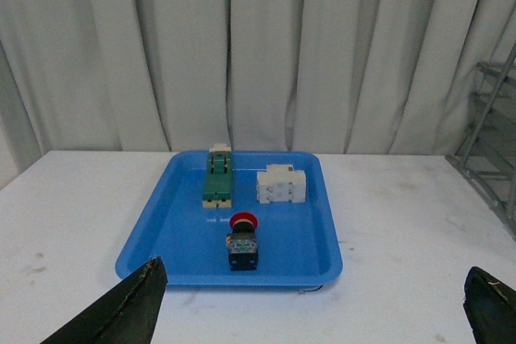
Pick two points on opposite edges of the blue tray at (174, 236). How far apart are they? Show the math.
True size ≈ 26.3 cm
Edges: (140, 215), (333, 222)
Apparent size = √((333 − 140)² + (222 − 215)²) = 193 px
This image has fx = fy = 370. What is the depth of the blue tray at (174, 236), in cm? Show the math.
Depth = focal length × true size ÷ apparent size = 370 × 26.3 ÷ 193 = 50.4 cm
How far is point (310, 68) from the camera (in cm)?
64.0
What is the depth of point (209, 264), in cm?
47.3
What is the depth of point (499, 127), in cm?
59.4
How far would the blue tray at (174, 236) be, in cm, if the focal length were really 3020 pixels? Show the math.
Depth = focal length × true size ÷ apparent size = 3020 × 26.3 ÷ 193 = 411.5 cm
